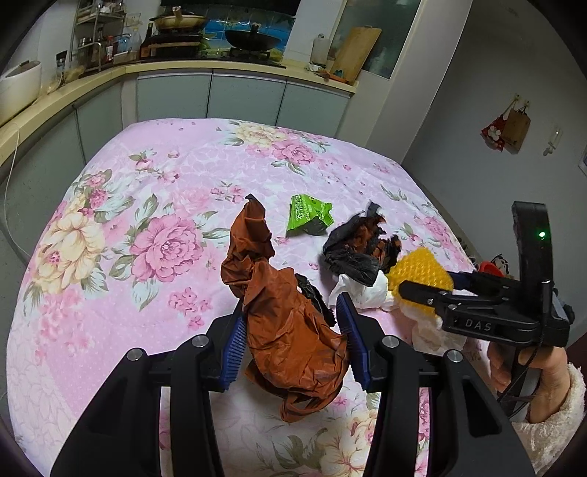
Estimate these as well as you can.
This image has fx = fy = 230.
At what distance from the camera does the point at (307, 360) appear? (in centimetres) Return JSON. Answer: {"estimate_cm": 8.3}
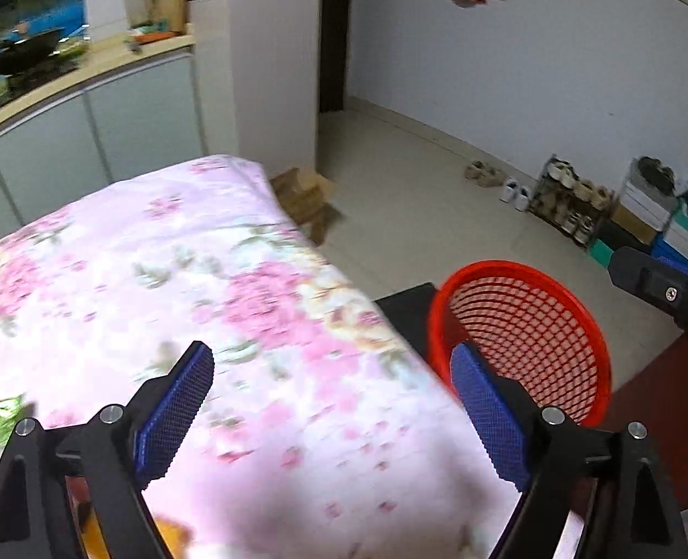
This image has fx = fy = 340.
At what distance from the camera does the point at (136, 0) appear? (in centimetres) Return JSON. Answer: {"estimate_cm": 82.6}
